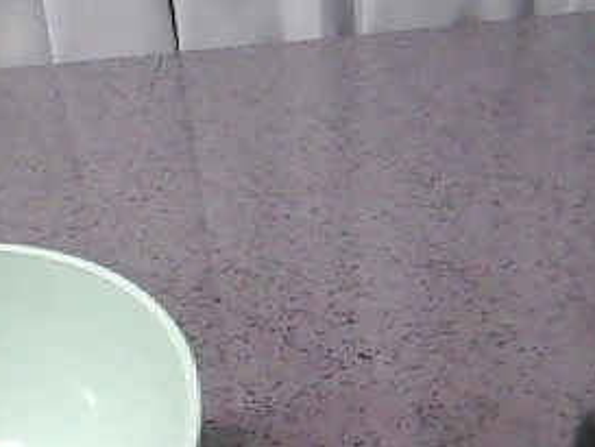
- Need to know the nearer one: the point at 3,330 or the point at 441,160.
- The point at 3,330.
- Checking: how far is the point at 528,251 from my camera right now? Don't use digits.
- Fifty centimetres.
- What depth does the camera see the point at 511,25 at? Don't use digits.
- Seventy-four centimetres.
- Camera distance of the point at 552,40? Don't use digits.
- Seventy-one centimetres.
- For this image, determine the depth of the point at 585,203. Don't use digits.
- Fifty-four centimetres.
